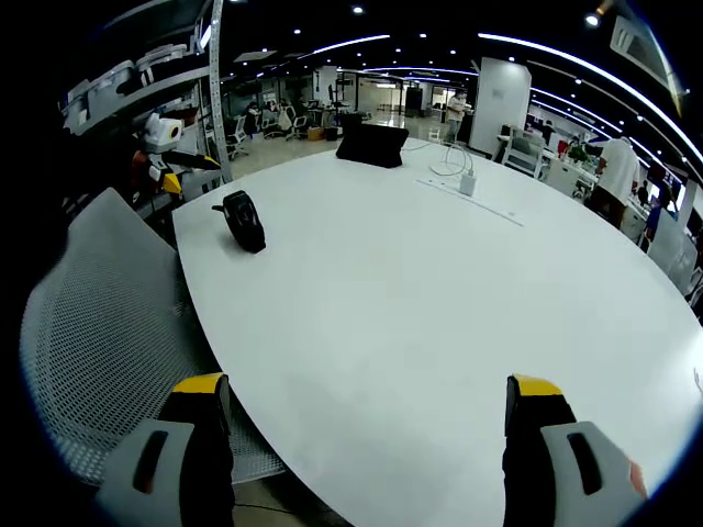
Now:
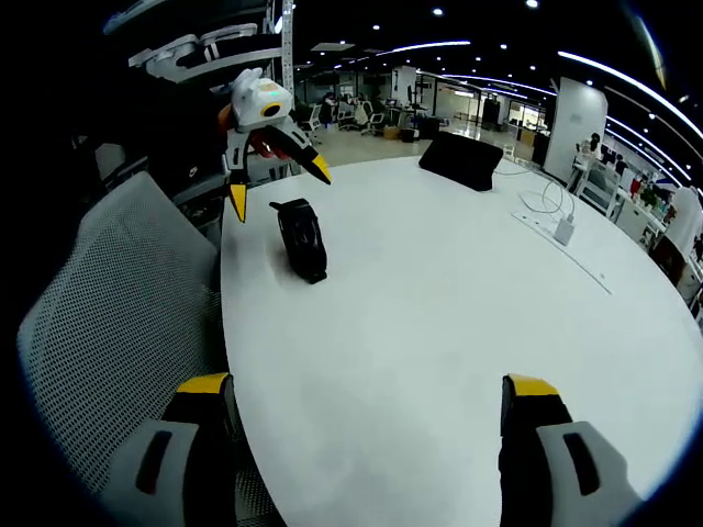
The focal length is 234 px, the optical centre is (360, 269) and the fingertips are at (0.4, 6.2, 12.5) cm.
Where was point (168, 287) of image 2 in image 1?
[144, 290]
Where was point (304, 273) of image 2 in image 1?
[249, 246]
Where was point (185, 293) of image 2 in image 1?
[159, 295]
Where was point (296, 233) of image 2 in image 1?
[238, 215]
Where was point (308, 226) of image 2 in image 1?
[247, 208]
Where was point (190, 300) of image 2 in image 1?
[165, 301]
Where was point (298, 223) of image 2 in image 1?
[239, 206]
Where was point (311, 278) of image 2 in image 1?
[255, 249]
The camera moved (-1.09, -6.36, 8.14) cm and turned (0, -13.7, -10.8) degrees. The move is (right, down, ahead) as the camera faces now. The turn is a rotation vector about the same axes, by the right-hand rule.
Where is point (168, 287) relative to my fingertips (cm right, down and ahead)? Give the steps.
Match in image 1: (144, 290)
Lens distortion: too large to triangulate
Depth ≈ 21.1 cm
Right of the camera ≈ -23.1 cm
Down from the camera ≈ 2.1 cm
From the fingertips = (right, down, depth) - fingertips = (-23.1, 2.1, 21.1) - (0.4, 6.2, 12.5) = (-23.5, -4.1, 8.6) cm
Between the fingers? no
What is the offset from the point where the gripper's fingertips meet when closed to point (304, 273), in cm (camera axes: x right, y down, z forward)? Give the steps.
Match in image 1: (249, 246)
Lens distortion: too large to triangulate
Depth ≈ 28.8 cm
Right of the camera = (x - centre x) × depth / focal length = (304 - 360) × 28.8 / 234 = -6.9 cm
Down from the camera = (y - centre y) × depth / focal length = (273 - 269) × 28.8 / 234 = 0.5 cm
From the fingertips = (right, down, depth) - fingertips = (-6.9, 0.5, 28.8) - (0.4, 6.2, 12.5) = (-7.3, -5.7, 16.3) cm
Between the fingers? no
